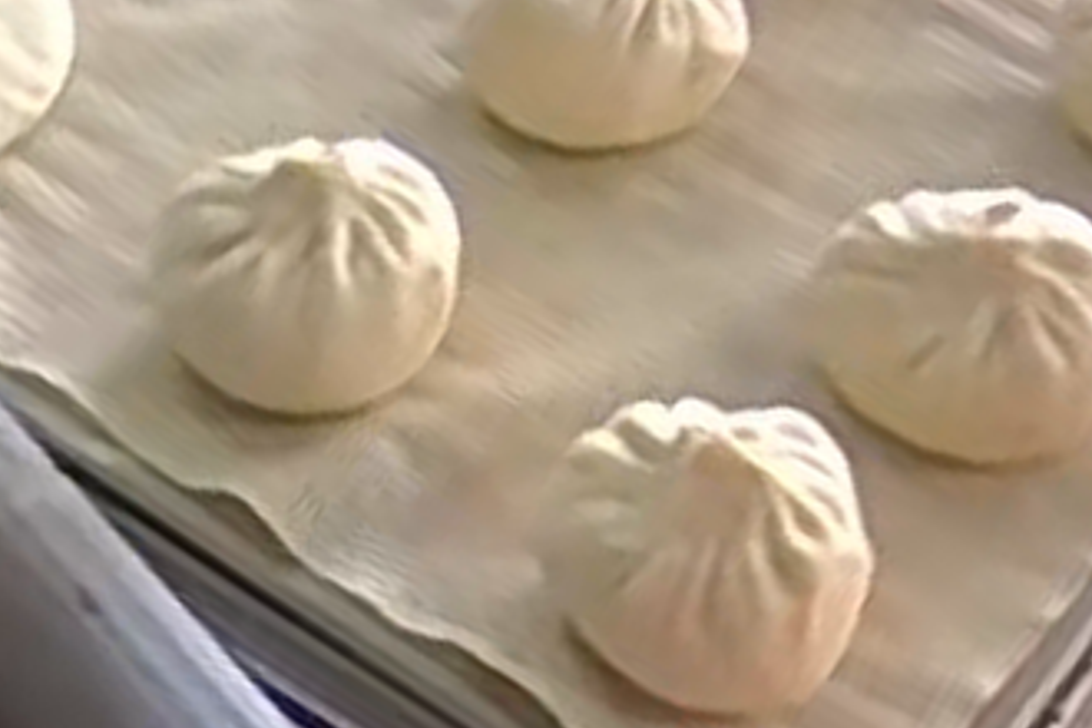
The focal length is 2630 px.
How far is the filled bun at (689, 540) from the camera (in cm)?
48.0
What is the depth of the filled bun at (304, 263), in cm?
52.4
